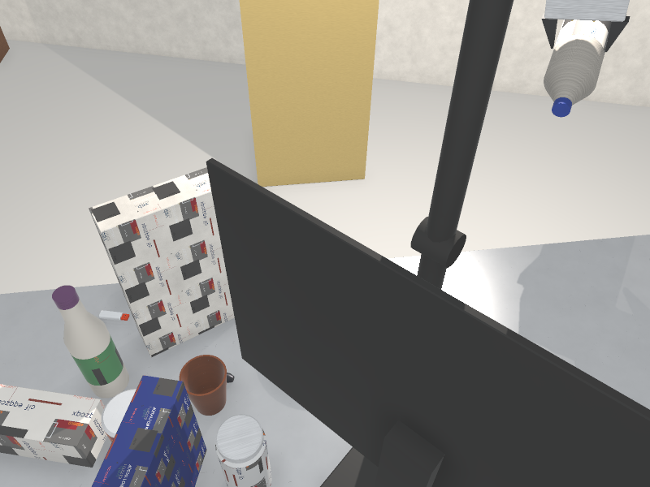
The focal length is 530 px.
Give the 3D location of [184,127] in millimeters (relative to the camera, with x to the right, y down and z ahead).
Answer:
(-746, -613, 2783)

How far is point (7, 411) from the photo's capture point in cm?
76.2

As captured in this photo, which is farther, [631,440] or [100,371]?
[100,371]

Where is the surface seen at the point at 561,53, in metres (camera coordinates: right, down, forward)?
(0.420, -0.337, 0.935)

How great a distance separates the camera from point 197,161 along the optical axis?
2575 millimetres

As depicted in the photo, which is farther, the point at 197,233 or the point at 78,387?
the point at 78,387

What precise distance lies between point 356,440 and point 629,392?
1.710 ft

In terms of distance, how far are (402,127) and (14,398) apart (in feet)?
7.76

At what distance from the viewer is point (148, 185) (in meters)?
2.44

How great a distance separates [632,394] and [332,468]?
1.685ft

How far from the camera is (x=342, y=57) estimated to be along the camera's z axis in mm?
2041

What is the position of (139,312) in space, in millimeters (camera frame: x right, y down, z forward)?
(-293, 108, 829)

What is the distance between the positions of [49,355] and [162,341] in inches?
7.95

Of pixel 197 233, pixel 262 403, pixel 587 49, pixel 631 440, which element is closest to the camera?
pixel 631 440

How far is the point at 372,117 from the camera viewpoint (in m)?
2.88

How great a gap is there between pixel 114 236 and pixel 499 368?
0.54 m

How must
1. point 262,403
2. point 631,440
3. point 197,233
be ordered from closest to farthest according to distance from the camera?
point 631,440 → point 197,233 → point 262,403

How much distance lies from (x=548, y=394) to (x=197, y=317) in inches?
26.11

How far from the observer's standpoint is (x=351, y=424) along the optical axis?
2.063 feet

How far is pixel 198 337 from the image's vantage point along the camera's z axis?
3.096 ft

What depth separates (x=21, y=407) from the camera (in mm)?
766

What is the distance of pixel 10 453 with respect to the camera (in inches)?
30.99

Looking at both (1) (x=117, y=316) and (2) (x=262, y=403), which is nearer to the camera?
(2) (x=262, y=403)
